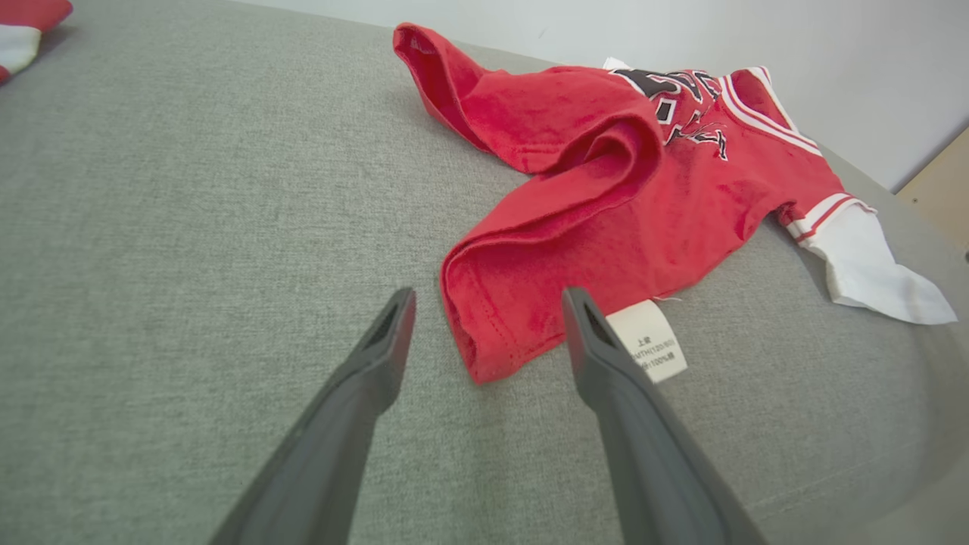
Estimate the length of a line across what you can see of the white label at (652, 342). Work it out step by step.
Real size: about 3.3 cm
Edges: (628, 307), (674, 375)
Size in the image = sqrt((674 - 628)^2 + (375 - 307)^2) = 82 px
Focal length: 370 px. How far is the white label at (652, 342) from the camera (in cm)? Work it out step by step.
Distance from the camera = focal length * real size / size in the image = 370 * 3.3 / 82 = 14.9 cm
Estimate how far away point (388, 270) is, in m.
0.14
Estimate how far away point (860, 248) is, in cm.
23.0
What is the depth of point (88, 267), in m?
0.11
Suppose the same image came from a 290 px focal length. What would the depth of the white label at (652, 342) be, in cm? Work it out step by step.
Distance from the camera = focal length * real size / size in the image = 290 * 3.3 / 82 = 11.7 cm
